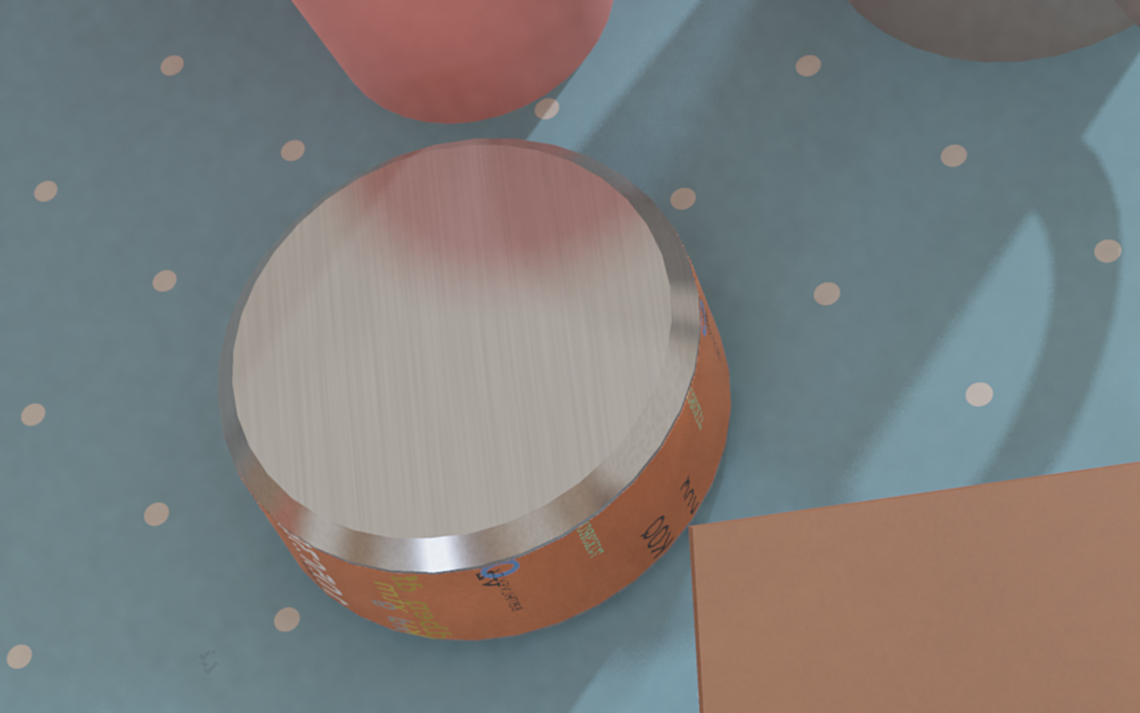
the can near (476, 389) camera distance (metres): 0.579
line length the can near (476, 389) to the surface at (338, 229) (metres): 0.044
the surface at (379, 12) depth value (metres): 0.614
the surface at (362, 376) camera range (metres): 0.586
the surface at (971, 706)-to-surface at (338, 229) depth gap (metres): 0.088
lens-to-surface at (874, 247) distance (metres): 0.616
